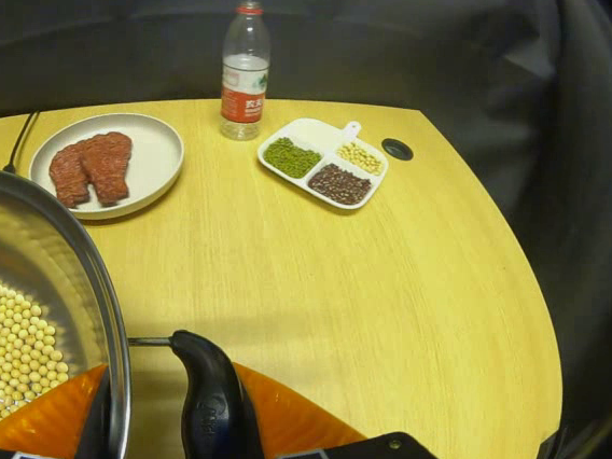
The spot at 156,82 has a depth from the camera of 494 millimeters.
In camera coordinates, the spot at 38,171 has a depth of 338 millimeters.
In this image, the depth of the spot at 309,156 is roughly 467 millimeters.
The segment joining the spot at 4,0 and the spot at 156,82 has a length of 315 millimeters.
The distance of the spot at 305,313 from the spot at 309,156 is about 243 millimeters.
